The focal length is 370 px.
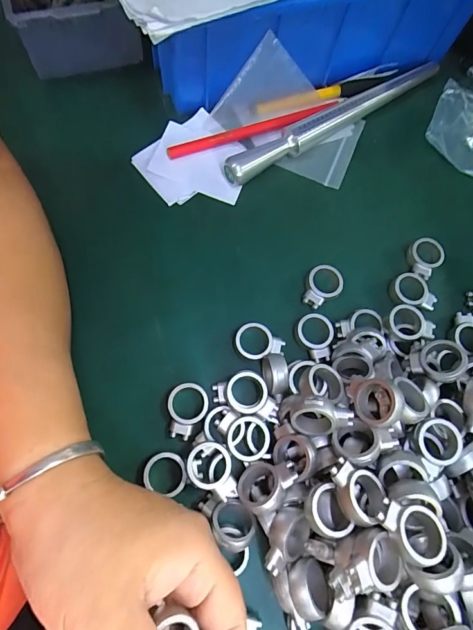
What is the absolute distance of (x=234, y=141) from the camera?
1.000 feet

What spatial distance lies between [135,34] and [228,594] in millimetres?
367

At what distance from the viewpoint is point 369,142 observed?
0.32m

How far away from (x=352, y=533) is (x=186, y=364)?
0.441ft

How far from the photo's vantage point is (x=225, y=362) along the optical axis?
0.25 metres

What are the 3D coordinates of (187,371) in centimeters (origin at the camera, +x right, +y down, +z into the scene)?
(-3.2, 3.7, 24.5)

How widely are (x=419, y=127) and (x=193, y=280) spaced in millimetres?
238

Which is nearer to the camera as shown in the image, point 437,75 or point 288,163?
point 288,163

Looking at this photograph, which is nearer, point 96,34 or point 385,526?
point 385,526

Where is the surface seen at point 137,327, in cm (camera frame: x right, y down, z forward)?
(-7.0, 0.9, 25.9)

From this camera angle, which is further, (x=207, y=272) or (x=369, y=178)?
(x=369, y=178)

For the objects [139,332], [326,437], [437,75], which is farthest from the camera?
[437,75]

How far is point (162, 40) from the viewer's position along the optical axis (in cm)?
23.7

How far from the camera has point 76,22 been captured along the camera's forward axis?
0.933 feet

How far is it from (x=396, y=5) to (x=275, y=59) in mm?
99

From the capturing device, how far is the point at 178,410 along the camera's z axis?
0.23 metres

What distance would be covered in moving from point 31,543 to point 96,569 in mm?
28

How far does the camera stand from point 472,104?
0.32 m

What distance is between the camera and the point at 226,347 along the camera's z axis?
25.3 cm

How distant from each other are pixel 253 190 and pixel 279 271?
7.1cm

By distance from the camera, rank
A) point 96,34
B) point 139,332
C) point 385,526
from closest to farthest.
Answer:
1. point 385,526
2. point 139,332
3. point 96,34

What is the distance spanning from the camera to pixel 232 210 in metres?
0.29

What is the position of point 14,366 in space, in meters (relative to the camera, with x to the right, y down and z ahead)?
(-0.104, 0.024, 0.173)
